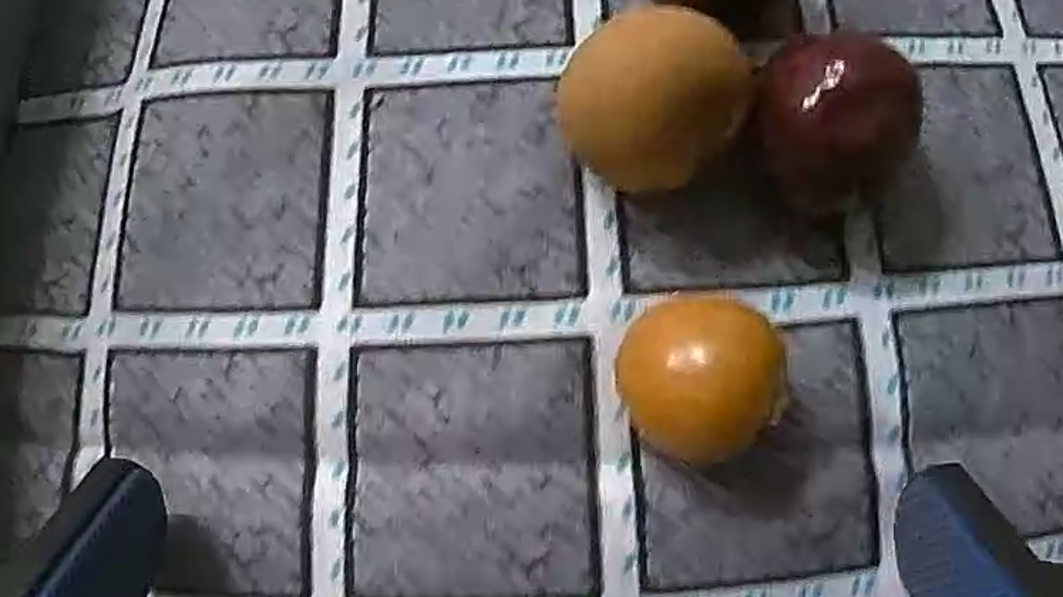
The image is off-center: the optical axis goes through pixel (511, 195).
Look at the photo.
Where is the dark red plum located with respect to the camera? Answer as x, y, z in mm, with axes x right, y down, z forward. (42, -13, 113)
